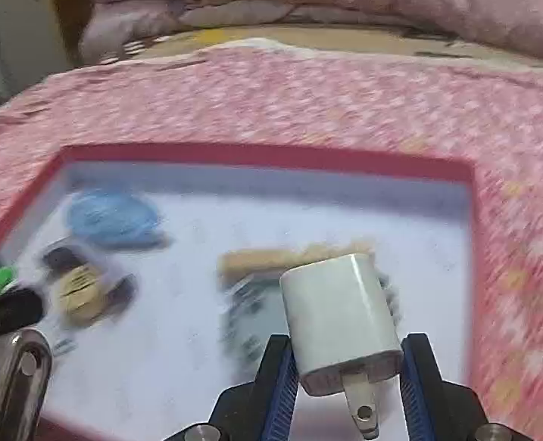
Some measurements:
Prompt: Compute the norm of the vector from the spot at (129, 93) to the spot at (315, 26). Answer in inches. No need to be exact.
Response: The distance is about 13 inches.

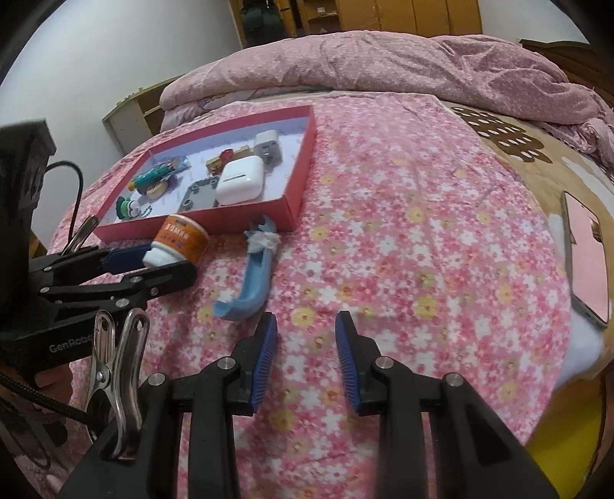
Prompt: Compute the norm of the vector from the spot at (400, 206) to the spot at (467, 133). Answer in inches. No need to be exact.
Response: The distance is about 9 inches.

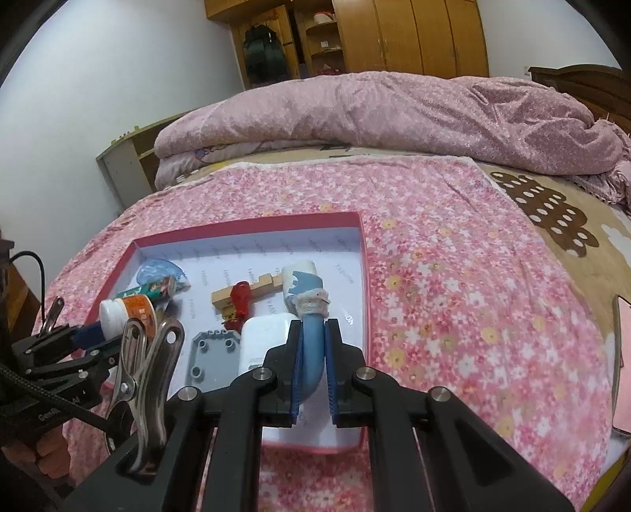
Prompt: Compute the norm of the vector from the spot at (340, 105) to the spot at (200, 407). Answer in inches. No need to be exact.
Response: The distance is about 26 inches.

